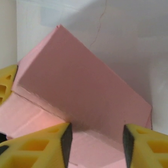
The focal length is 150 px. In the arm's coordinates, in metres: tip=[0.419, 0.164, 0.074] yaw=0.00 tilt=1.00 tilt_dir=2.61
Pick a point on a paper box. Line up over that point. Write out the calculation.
Paper box: at (81, 84)
Spot straight below the gripper: (97, 130)
Error right in the picture ≈ -0.003 m
Error up in the picture ≈ 0.029 m
Picture right, in the arm's axes = (cos(yaw), sin(yaw)) = (cos(0.00), sin(0.00)) = (1.000, 0.000)
Picture up, in the arm's axes = (-sin(yaw), cos(yaw)) = (0.000, 1.000)
Move = error right × picture right + error up × picture up = -0.003 × (1.000, 0.000) + 0.029 × (0.000, 1.000) = (-0.003, 0.029) m
Goal = tip + move = (0.419, 0.164) + (-0.003, 0.029) = (0.416, 0.193) m
Distance to move = √((-0.003)² + 0.029²) = 0.029 m
Lined up before moving (within 0.02 m)? 0.029 ≥ 0.02, so no
